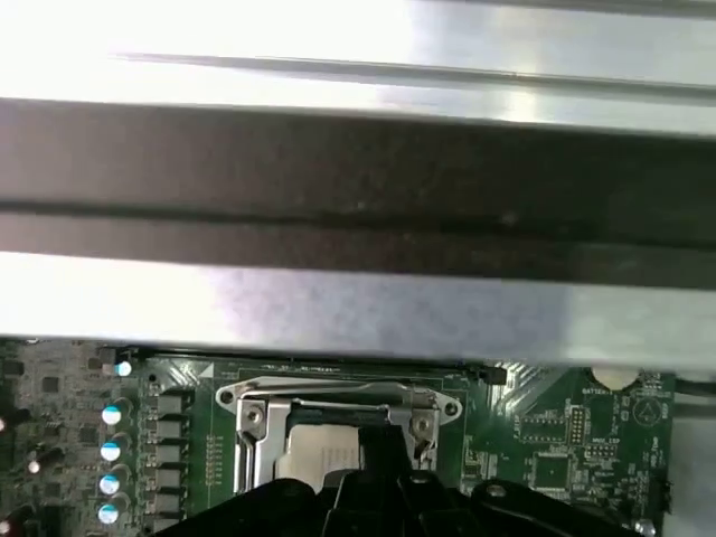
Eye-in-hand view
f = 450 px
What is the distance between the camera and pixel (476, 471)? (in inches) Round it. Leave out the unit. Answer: 7
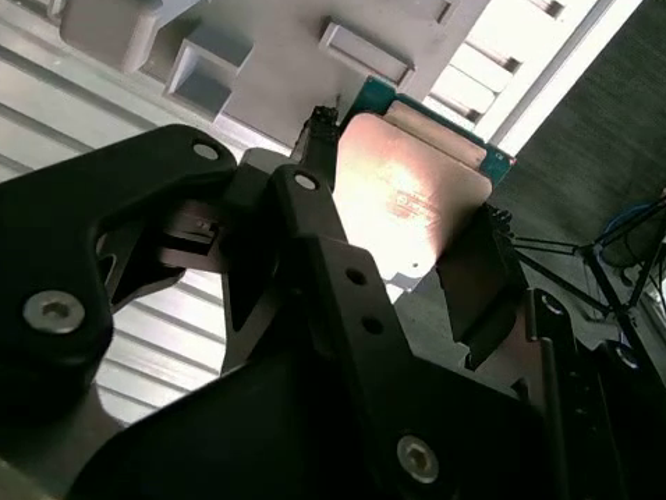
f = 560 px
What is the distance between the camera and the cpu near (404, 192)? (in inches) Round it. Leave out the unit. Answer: 6
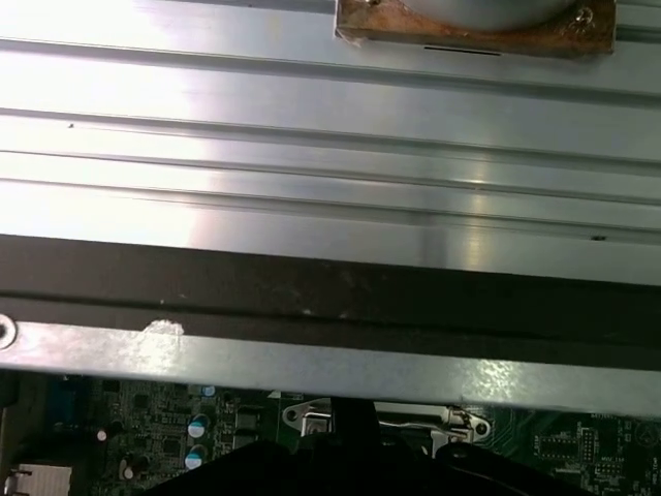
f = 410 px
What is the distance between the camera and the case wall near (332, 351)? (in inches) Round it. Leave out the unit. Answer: 2
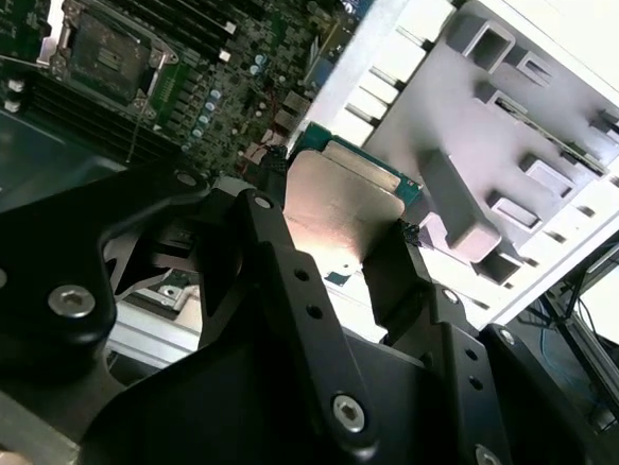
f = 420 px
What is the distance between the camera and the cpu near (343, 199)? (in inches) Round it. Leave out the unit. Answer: 6
